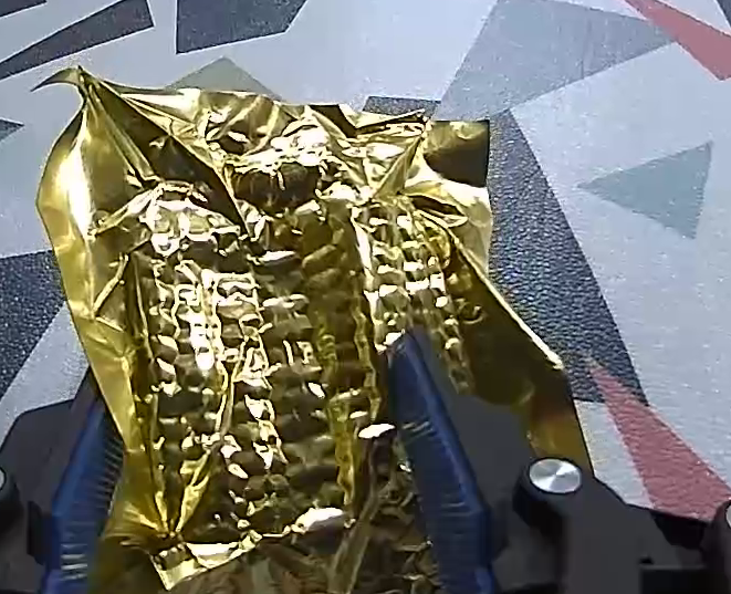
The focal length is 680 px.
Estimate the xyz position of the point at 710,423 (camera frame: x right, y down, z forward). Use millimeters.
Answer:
(95, 38, 169)

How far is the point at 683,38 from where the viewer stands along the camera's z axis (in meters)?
0.314

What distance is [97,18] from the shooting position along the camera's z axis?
0.361 metres

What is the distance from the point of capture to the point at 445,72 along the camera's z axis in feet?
0.968

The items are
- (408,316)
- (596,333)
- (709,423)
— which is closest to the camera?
(408,316)

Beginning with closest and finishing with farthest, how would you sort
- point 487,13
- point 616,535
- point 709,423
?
point 616,535
point 709,423
point 487,13

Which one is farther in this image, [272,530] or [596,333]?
[596,333]

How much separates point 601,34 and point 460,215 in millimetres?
228

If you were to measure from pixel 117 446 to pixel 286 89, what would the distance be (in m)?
0.225

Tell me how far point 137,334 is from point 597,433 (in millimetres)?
120

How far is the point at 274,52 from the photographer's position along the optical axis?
1.035ft

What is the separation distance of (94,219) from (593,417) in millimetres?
133

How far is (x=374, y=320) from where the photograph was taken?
4.78 inches

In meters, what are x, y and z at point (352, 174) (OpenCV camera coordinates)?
(-0.003, -0.025, 0.137)

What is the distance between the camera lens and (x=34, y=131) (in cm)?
27.8

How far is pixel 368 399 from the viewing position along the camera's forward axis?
0.387 ft

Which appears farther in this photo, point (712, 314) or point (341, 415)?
point (712, 314)

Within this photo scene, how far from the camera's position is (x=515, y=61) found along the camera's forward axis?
0.983 feet

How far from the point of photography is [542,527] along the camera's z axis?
7.9cm

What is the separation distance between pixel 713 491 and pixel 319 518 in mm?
109

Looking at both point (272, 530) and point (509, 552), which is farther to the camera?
point (272, 530)

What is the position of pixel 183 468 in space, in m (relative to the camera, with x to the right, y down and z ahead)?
(-0.029, 0.029, 0.106)

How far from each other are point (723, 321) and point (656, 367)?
0.104 feet
